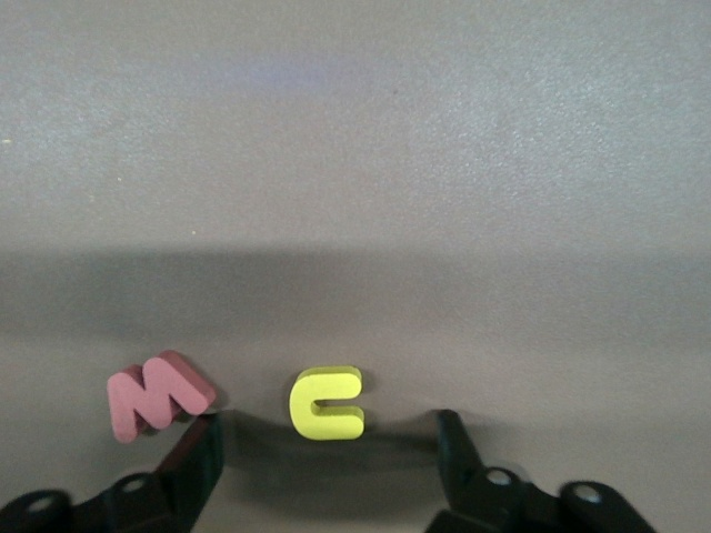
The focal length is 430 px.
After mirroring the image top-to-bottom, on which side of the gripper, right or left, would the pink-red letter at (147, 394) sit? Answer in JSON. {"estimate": "left"}
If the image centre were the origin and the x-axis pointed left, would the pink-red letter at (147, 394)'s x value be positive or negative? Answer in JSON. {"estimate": "positive"}
